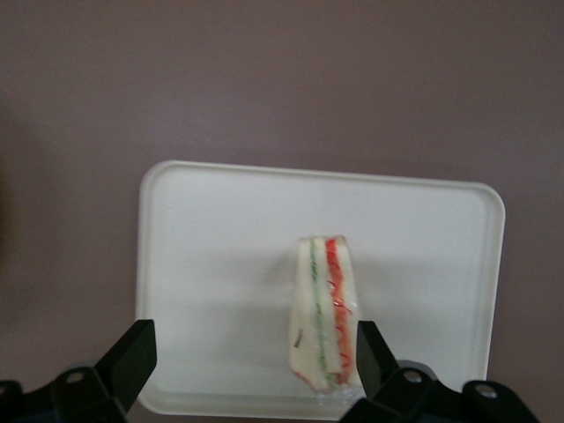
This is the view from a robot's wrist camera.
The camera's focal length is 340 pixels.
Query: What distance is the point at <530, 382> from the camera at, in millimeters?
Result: 384 mm
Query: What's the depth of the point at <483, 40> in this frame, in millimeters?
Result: 358 mm
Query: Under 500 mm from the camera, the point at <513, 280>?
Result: Yes
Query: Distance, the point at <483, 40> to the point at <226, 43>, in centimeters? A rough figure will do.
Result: 27 cm
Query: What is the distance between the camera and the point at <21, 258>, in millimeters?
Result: 352 mm
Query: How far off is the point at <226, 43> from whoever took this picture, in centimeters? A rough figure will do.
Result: 35 cm
